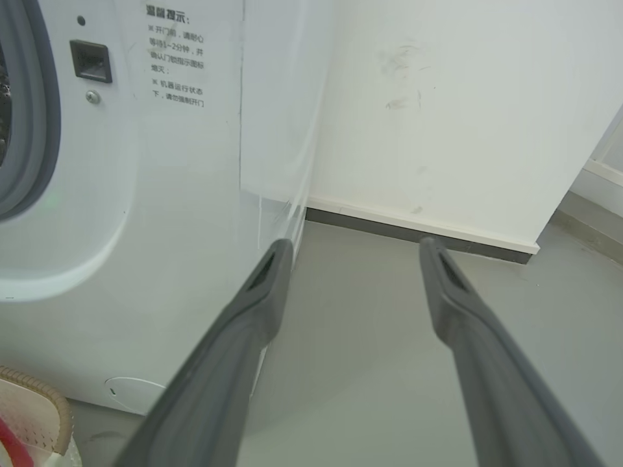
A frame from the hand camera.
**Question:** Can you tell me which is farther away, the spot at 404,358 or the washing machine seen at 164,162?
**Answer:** spot at 404,358

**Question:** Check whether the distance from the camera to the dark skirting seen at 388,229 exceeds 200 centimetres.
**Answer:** no

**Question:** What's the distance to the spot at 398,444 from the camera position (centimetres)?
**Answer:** 48.4

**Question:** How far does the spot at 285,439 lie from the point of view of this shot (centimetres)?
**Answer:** 48.1

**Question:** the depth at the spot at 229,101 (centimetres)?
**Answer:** 18.9

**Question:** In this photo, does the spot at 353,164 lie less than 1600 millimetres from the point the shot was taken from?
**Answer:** yes

